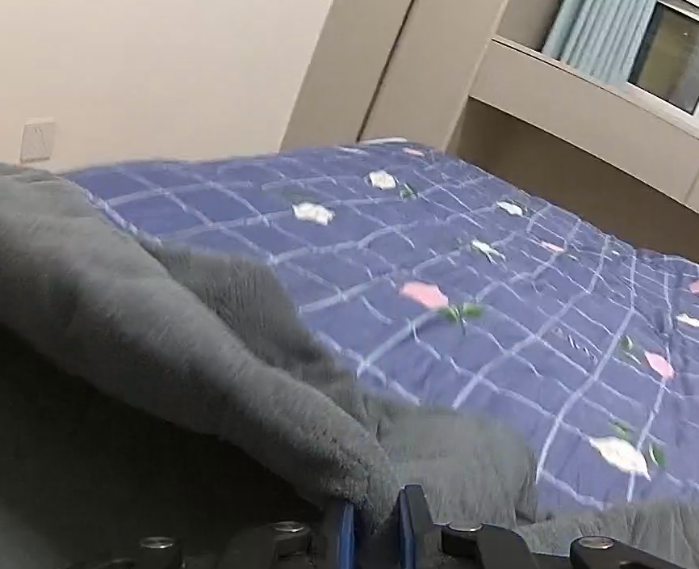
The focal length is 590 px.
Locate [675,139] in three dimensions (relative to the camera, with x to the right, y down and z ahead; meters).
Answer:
(0.894, -0.426, 1.476)

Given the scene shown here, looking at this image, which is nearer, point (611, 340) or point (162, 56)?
point (611, 340)

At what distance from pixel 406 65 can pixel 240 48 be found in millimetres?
512

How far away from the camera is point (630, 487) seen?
0.371 metres

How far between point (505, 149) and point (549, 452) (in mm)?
1696

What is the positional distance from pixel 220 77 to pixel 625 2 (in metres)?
1.399

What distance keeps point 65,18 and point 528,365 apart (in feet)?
3.950

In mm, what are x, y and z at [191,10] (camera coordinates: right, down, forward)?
(-414, -722, 1436)

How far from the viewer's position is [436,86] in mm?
1780

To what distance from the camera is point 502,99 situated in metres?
1.706

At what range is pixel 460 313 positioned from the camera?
53.0cm

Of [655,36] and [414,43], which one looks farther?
[655,36]

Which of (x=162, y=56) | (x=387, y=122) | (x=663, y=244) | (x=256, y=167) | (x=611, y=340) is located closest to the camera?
(x=611, y=340)

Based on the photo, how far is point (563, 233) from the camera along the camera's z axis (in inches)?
40.57

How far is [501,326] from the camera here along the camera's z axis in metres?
0.542

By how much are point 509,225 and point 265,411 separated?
857mm

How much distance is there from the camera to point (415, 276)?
57.7 cm

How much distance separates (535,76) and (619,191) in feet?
1.451

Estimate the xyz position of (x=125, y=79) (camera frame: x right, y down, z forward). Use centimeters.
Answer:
(-55.6, -51.9, 137.8)

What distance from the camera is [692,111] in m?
1.995

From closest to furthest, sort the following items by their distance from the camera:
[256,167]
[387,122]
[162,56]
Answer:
[256,167] < [162,56] < [387,122]

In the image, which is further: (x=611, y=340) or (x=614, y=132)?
(x=614, y=132)

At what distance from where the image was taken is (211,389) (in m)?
0.141
